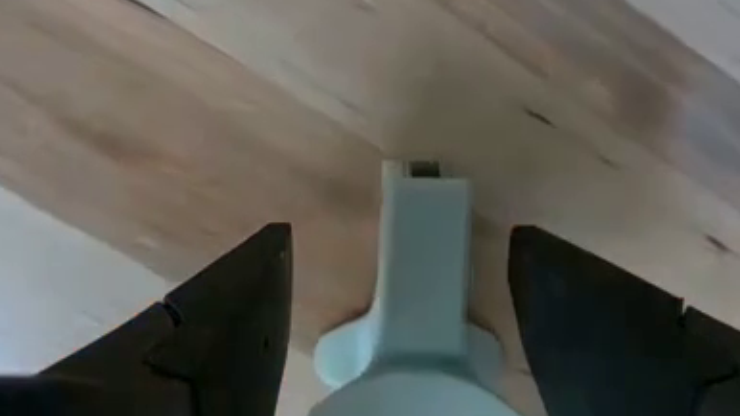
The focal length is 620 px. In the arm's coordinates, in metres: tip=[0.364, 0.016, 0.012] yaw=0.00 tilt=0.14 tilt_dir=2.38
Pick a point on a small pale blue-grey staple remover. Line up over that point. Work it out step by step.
Small pale blue-grey staple remover: at (403, 323)
Spot straight below the gripper: (410, 265)
Error right in the picture ~ -0.001 m
Error up in the picture ~ -0.005 m
Picture right, in the arm's axes = (cos(yaw), sin(yaw)) = (cos(0.00), sin(0.00)) = (1.000, 0.000)
Picture up, in the arm's axes = (-sin(yaw), cos(yaw)) = (0.000, 1.000)
Move = error right * picture right + error up * picture up = -0.001 * (1.000, 0.000) + (-0.005) * (0.000, 1.000) = (-0.001, -0.005) m
Target = tip + move = (0.364, 0.016) + (-0.001, -0.005) = (0.363, 0.011) m
Length of the move = sqrt((-0.001)**2 + (-0.005)**2) = 0.005 m
Already lined up (within 0.02 m)? 0.005 < 0.02, so yes
